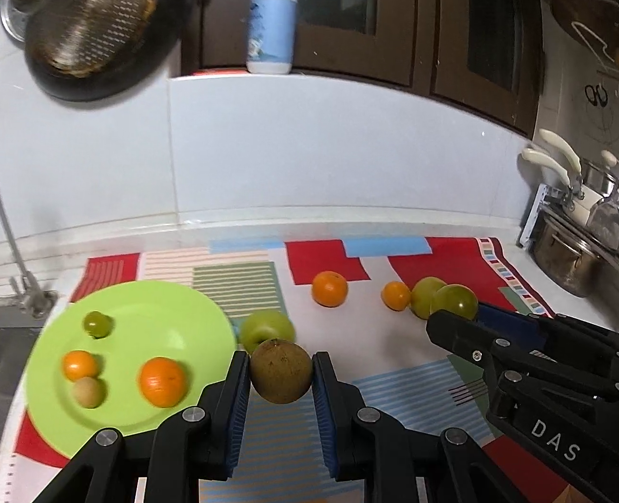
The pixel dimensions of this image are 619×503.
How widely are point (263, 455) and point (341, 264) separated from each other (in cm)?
27.6

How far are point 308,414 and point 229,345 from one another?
3.60 inches

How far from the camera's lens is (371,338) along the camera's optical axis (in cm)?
29.5

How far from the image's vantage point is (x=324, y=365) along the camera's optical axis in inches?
4.06

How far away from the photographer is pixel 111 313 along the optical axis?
0.26 m

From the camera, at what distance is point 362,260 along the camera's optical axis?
1.376ft

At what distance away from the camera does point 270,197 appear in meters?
0.41

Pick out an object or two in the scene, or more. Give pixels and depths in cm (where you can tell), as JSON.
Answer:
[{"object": "rack", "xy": [579, 229]}, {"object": "small tan fruit", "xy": [89, 392], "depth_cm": 16.7}, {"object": "green plate", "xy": [170, 305], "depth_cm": 28.5}, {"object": "brown round fruit", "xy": [282, 372], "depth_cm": 10.0}, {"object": "pan", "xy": [94, 29]}, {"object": "soap bottle", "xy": [272, 24]}]

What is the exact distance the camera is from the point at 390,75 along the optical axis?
0.41 metres

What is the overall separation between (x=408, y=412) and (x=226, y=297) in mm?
230

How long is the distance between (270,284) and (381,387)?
181 mm

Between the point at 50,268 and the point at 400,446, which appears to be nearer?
the point at 400,446

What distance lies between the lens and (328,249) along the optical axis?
41.9cm

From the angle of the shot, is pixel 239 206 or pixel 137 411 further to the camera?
pixel 239 206

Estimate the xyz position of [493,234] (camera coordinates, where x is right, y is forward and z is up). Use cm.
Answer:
(39.6, 54.2, 4.7)

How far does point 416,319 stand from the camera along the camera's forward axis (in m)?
0.33

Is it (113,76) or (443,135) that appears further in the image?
(443,135)

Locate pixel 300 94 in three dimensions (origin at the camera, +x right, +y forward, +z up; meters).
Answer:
(-0.007, 0.338, 0.202)
